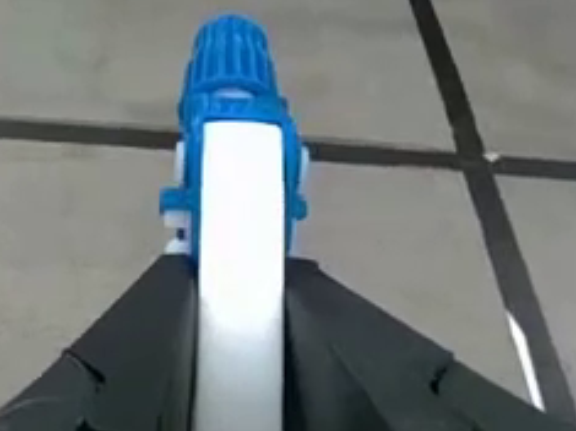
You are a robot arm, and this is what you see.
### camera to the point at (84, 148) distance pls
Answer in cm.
189.6 centimetres

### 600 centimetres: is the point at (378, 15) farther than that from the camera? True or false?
false

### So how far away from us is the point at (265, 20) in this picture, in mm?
2459 millimetres

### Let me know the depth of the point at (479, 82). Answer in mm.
2357 millimetres

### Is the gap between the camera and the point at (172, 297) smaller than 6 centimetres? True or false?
false

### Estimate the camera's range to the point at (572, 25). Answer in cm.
267.8 centimetres

